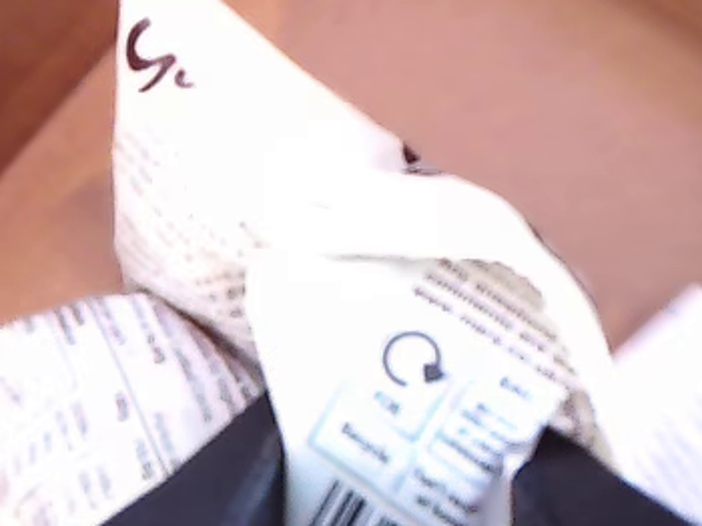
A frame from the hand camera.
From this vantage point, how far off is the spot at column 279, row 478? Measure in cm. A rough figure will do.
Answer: 10cm
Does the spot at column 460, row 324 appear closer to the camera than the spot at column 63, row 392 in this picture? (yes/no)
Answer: yes
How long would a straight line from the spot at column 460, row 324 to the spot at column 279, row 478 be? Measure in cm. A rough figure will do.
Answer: 3cm
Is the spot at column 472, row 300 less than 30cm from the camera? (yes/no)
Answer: yes
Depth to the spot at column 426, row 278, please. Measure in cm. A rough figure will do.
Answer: 10cm
